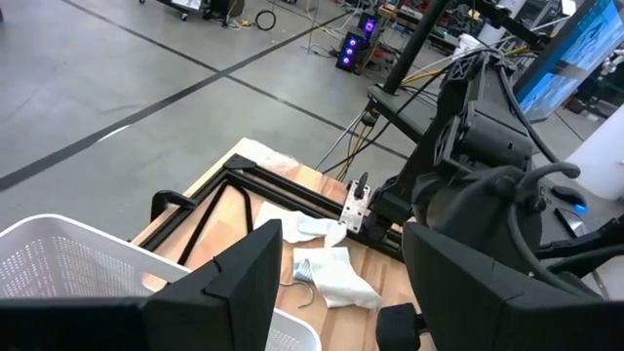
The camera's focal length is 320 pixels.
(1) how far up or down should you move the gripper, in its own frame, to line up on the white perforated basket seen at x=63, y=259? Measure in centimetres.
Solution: down by 17.2cm
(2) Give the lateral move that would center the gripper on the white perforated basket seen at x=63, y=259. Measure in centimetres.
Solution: left by 32.2cm
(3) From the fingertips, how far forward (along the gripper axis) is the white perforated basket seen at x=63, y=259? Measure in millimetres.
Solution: 232mm
